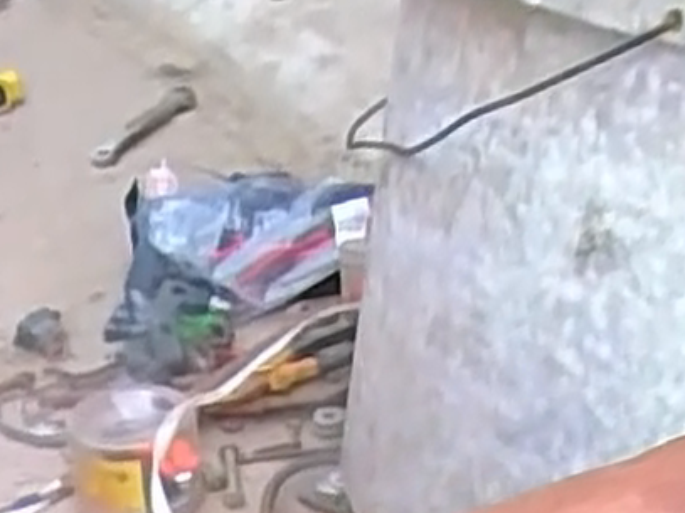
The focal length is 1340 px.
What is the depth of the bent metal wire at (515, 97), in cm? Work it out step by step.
Opposite edges: (348, 131), (678, 30)
Actual size ~ 14.6 cm
Apparent size = sqrt((678 - 348)**2 + (131 - 30)**2) = 345 px
Distance = focal length * actual size / apparent size = 1340 * 14.6 / 345 = 56.7 cm
